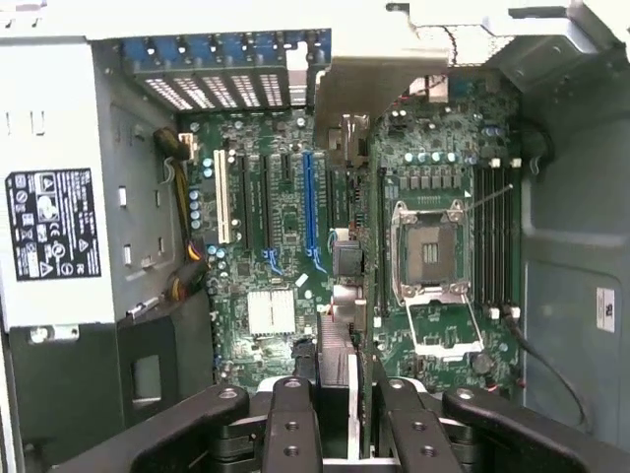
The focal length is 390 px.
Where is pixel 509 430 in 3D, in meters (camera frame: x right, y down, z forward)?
(0.045, 0.043, 0.087)

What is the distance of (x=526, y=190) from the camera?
1.228 feet

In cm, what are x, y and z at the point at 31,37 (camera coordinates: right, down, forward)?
(-15.8, -11.3, 21.4)

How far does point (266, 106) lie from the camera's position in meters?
0.355

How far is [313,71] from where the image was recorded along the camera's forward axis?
27.3 cm

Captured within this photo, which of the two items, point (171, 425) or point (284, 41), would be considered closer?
point (171, 425)

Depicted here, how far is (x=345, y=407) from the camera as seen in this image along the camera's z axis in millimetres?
111

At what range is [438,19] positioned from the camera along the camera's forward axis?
219 mm

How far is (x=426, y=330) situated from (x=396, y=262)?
0.076m

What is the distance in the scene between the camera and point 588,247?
0.295 meters

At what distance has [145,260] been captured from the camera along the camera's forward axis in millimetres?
284

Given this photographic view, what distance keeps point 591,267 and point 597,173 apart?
7.1 cm

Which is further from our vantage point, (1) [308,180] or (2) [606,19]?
(1) [308,180]

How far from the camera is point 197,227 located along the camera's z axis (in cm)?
36.5

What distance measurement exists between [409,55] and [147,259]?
261mm

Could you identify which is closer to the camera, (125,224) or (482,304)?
(125,224)

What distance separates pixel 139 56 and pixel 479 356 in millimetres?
387

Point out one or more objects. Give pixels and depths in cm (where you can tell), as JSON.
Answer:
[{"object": "gpu", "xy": [346, 256]}, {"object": "bracket", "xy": [379, 84]}, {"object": "open processor socket", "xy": [430, 252], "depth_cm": 37.9}]
